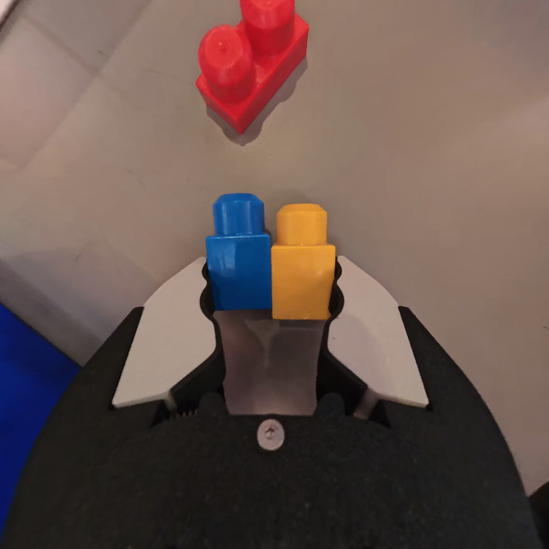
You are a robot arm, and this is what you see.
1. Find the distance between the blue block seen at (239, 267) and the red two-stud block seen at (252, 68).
approx 4 inches
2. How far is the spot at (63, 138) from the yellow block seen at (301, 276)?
Looks like 7 inches.
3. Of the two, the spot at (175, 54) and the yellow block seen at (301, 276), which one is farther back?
The spot at (175, 54) is more distant.
